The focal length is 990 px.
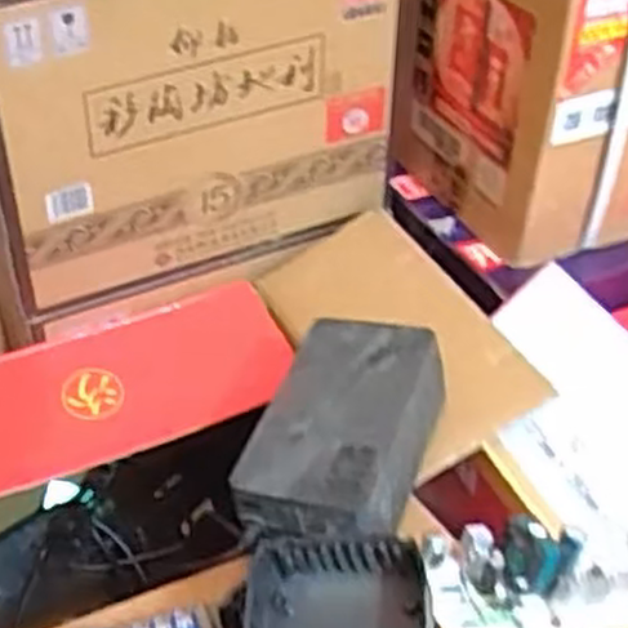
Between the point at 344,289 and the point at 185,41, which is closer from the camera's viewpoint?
the point at 185,41

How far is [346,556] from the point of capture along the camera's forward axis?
624mm

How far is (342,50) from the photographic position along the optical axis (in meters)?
0.88

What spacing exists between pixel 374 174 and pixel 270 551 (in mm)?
452

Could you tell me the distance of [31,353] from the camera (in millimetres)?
894

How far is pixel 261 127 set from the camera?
88.4cm

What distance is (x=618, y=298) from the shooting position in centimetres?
95.5

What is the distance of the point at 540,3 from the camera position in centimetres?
79.4

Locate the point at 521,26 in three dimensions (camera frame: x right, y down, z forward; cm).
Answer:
(16.8, -23.8, 82.8)

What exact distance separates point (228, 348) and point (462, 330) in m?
0.22

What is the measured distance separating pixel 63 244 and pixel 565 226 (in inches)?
17.55

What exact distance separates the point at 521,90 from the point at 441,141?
137 millimetres

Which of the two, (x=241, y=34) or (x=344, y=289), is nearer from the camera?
(x=241, y=34)

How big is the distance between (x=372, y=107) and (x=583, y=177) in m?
0.19

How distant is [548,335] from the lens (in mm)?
846

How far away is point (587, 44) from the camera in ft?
2.59

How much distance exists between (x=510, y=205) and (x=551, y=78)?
0.14 metres

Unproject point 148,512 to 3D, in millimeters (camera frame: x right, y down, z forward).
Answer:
(-164, 193, 978)

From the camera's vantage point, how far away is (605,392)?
2.630ft

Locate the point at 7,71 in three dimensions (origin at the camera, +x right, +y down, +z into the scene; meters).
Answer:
(-0.237, -0.188, 0.726)

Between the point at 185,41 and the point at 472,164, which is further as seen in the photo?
the point at 472,164
